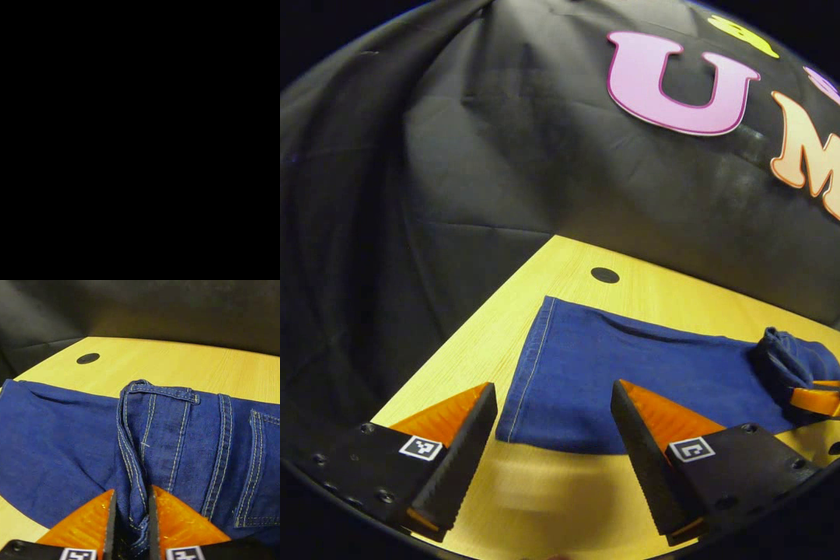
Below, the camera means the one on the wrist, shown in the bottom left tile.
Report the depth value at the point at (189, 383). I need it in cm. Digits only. 33.9
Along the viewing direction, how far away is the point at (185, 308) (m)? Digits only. 0.410
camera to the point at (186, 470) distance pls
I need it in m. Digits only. 0.169
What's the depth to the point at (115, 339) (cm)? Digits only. 54.3
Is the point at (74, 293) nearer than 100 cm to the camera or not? Yes
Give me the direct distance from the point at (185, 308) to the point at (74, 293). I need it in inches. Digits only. 12.0
